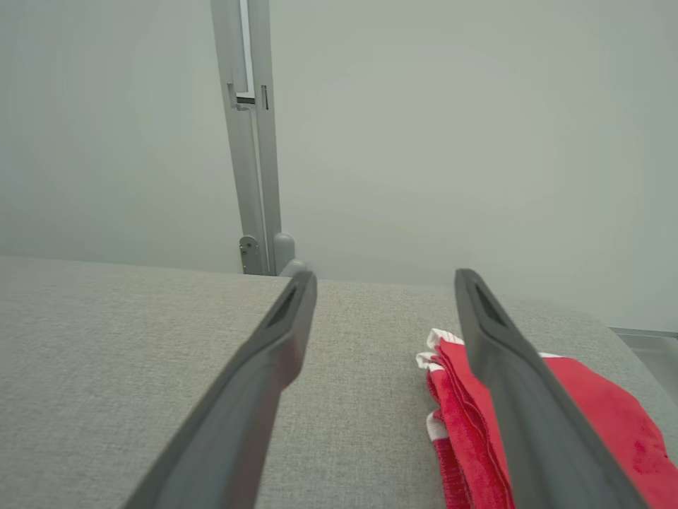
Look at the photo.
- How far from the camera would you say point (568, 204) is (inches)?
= 20.5
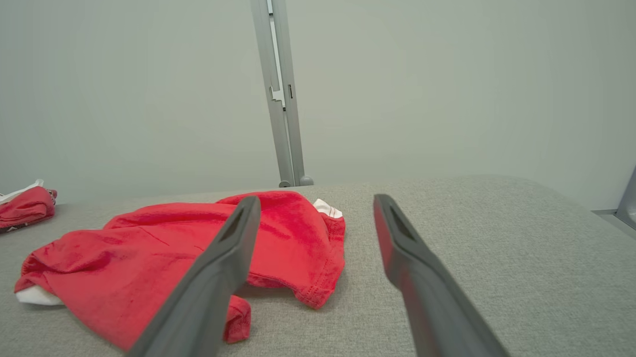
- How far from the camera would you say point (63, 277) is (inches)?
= 9.6
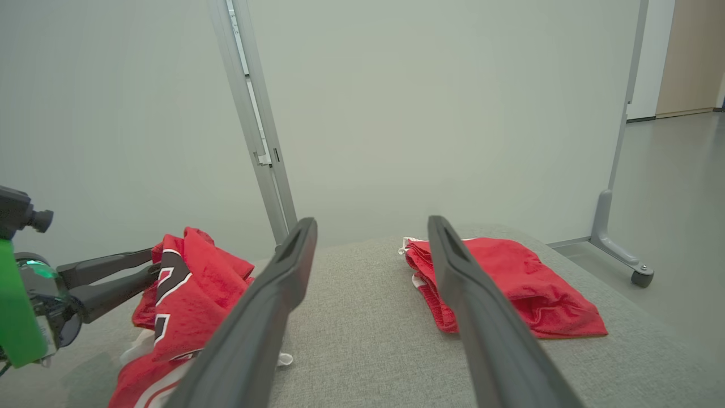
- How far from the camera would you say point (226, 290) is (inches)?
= 9.3
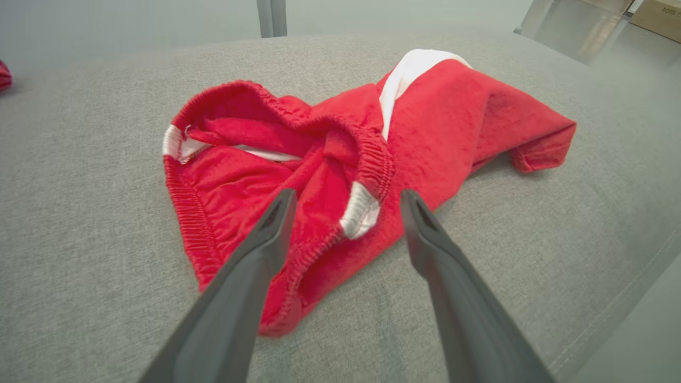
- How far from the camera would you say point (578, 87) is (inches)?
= 13.6
